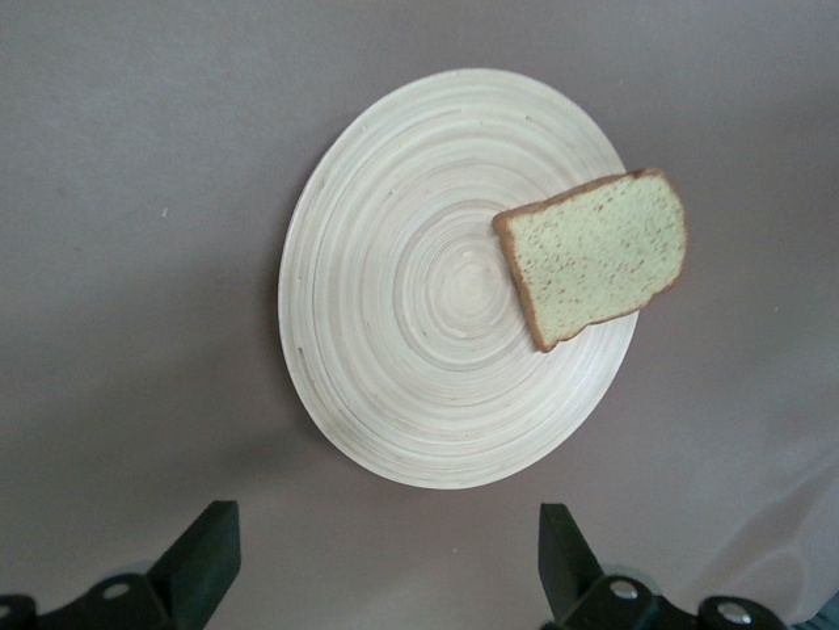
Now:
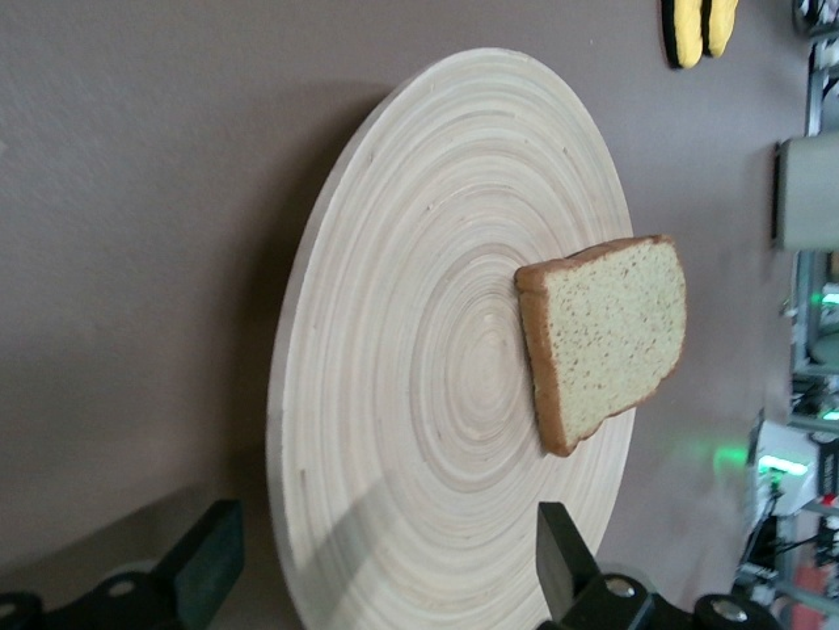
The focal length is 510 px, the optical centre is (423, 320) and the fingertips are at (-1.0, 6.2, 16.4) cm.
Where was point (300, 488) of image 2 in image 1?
[299, 357]
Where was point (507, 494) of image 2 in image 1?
[496, 375]
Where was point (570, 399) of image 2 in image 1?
[546, 310]
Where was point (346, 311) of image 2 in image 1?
[325, 266]
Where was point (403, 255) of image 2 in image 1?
[372, 225]
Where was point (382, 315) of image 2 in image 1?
[360, 263]
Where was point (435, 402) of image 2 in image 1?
[419, 312]
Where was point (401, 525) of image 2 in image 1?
[390, 384]
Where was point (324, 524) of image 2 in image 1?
[321, 377]
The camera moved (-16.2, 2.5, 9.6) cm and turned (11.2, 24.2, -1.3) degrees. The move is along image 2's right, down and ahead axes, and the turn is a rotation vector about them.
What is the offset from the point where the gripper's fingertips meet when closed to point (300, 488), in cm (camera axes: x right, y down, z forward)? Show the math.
Same point in image 1: (299, 357)
Lens distortion: small
Without the rotation = (299, 357) rotated by (-11.2, -24.2, 1.3) degrees = (12, 477)
Parallax in x = 12 - 300 = -288 px
Pixels from centre = 12 - 423 = -411 px
Depth = (focal length * move right - pixels from centre * move ahead) / parallax = (510 * (-16.2) - (-411) * 9.6) / (-288) = (-8262 - (-3945.6)) / (-288) = -4316.4 / (-288) = 15.0 cm
Right of the camera = (x - centre x) * depth / focal length = (300 - 423) * 15.0 / 510 = -3.6 cm
Down from the camera = (y - centre y) * depth / focal length = (488 - 320) * 15.0 / 510 = 4.9 cm
From the fingertips = (right, down, depth) - fingertips = (-3.6, 4.9, 15.0) - (-1.0, 6.2, 16.4) = (-2.6, -1.3, -1.4) cm
If I closed now, would that point be between the fingertips? maybe
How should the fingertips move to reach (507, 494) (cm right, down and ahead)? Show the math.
Same point in image 1: (496, 375)
Lens distortion: small
Without the rotation = (496, 375) rotated by (-11.2, -24.2, 1.3) degrees = (271, 484)
Parallax in x = 271 - 507 = -236 px
Pixels from centre = 271 - 423 = -152 px
Depth = (focal length * move right - pixels from centre * move ahead) / parallax = (510 * (-16.2) - (-152) * 9.6) / (-236) = (-8262 - (-1459.2)) / (-236) = -6802.8 / (-236) = 28.8 cm
Right of the camera = (x - centre x) * depth / focal length = (507 - 423) * 28.8 / 510 = 4.7 cm
Down from the camera = (y - centre y) * depth / focal length = (494 - 320) * 28.8 / 510 = 9.8 cm
From the fingertips = (right, down, depth) - fingertips = (4.7, 9.8, 28.8) - (-1.0, 6.2, 16.4) = (5.7, 3.6, 12.4) cm
If I closed now, would that point be between the fingertips? no
